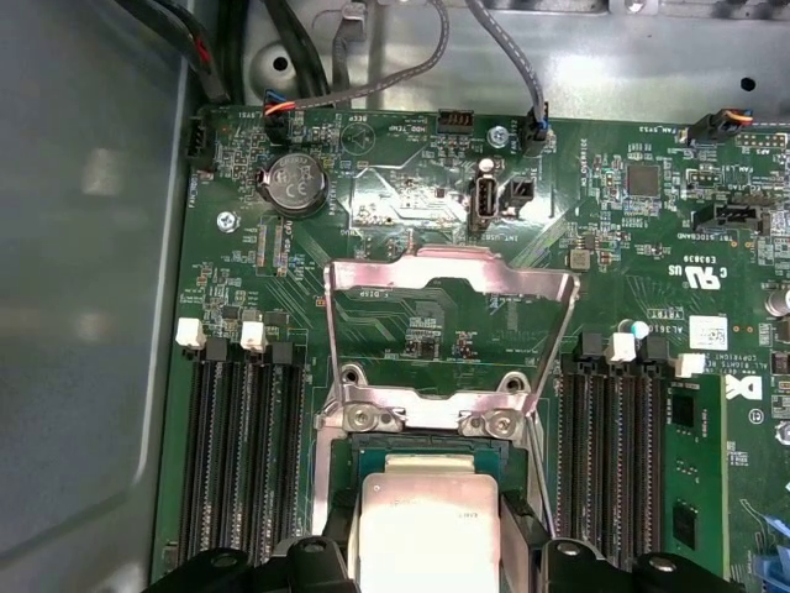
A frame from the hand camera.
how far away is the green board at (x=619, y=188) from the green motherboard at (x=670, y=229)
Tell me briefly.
About 23 millimetres, straight-line.
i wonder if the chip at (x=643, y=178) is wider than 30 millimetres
no
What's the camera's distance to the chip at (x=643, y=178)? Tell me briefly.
Close to 173 millimetres.
